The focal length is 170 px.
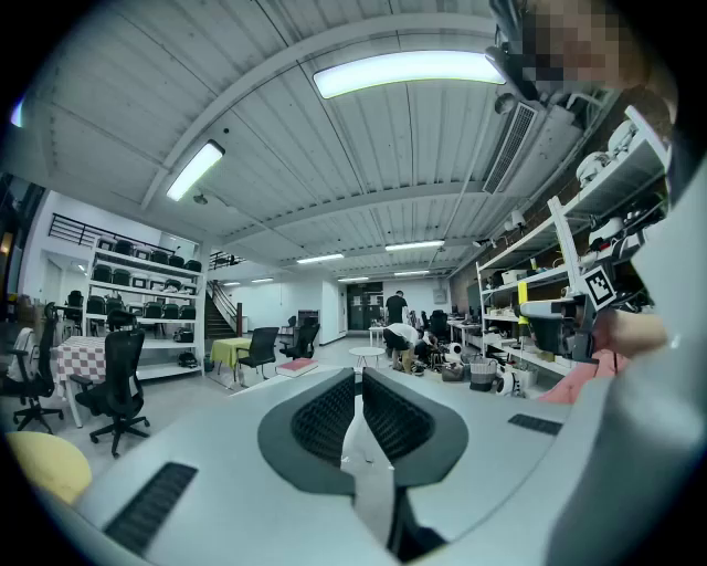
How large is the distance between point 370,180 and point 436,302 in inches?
178.00

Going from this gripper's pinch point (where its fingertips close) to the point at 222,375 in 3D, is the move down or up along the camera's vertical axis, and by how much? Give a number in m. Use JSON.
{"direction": "down", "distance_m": 1.620}

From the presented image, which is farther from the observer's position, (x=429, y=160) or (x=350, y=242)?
(x=350, y=242)

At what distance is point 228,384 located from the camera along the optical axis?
212.0 centimetres

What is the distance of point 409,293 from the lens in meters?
5.580

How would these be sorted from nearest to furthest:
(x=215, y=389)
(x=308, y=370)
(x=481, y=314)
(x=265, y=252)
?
(x=308, y=370)
(x=215, y=389)
(x=481, y=314)
(x=265, y=252)

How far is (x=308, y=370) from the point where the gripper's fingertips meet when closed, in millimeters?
1162

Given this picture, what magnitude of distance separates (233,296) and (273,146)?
19.065 ft

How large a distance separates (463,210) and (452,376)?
9.749ft

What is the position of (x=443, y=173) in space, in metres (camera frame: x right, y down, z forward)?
(1.162, -1.527, 1.841)

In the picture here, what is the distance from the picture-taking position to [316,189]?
7.279 feet

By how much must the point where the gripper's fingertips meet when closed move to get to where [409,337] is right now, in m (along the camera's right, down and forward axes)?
(0.968, 0.909, 2.858)

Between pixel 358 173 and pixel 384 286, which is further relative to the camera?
pixel 384 286

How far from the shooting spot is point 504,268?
2464mm

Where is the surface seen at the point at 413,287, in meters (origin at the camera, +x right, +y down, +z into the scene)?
(1.945, 0.057, 5.554)

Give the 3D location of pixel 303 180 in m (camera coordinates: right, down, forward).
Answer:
(-0.744, -1.463, 2.022)

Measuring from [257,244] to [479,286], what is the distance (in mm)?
5141

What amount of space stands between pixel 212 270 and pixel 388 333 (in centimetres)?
629.9

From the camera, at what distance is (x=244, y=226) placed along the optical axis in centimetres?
301.7

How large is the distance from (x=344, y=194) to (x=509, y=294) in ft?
11.348

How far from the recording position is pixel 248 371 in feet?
9.189

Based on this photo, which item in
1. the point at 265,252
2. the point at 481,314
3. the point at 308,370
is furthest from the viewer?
the point at 265,252

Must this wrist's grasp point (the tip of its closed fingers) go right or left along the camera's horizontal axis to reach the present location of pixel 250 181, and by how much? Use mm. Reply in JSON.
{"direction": "left", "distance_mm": 1511}

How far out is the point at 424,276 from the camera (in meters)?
5.511

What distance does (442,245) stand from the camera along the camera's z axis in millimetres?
3690

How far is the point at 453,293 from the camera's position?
18.333ft

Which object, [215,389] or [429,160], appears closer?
[429,160]
